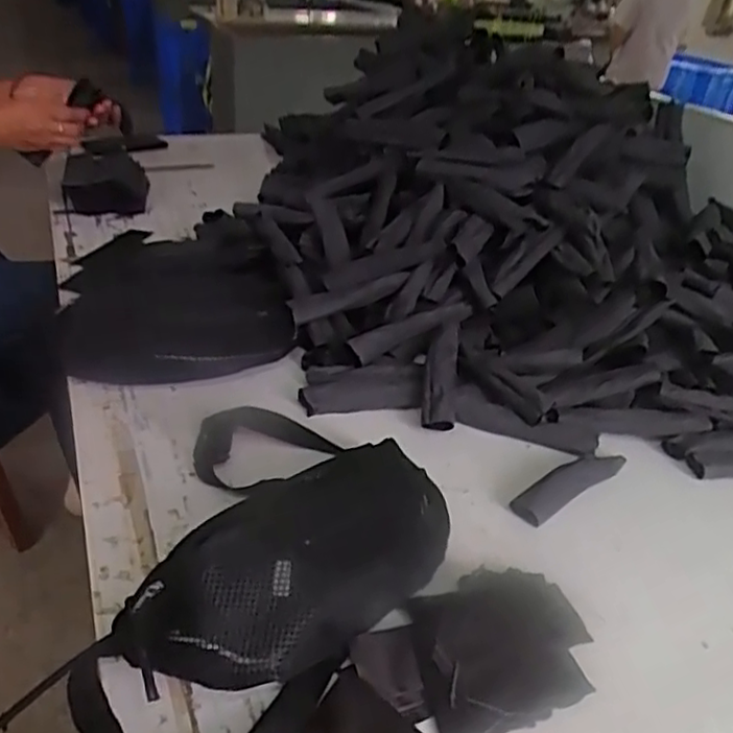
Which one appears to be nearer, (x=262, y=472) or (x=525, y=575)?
(x=525, y=575)

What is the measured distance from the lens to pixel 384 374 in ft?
2.49

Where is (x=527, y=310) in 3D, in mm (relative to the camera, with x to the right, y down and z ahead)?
(197, -68, 842)

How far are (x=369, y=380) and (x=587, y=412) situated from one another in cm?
23.5

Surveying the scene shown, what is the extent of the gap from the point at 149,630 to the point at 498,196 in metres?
0.62

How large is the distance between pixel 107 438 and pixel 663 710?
1.761 feet

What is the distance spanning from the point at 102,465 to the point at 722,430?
61.8 cm

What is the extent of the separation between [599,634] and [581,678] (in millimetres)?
50

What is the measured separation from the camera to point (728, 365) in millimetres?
749

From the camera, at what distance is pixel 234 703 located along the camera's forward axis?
0.44m

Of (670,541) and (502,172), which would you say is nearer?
(670,541)

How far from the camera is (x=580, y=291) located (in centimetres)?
80.5

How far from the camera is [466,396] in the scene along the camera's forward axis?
28.72 inches

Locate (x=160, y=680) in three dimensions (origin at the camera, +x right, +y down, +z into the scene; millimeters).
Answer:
(-133, 203, 435)

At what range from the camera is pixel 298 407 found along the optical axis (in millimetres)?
730

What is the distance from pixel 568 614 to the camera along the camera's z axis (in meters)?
0.52

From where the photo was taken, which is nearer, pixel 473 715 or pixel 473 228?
pixel 473 715

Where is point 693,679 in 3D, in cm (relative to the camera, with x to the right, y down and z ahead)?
(23.3, 22.3, 49.0)

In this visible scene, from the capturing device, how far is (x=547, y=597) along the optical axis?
0.53 metres

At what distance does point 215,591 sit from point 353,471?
175 millimetres

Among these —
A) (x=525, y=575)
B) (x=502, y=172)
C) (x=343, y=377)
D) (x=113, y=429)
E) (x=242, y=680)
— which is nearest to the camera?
(x=242, y=680)

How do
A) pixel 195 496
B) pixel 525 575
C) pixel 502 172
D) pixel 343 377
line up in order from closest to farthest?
pixel 525 575, pixel 195 496, pixel 343 377, pixel 502 172

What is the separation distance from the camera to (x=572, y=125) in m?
0.91
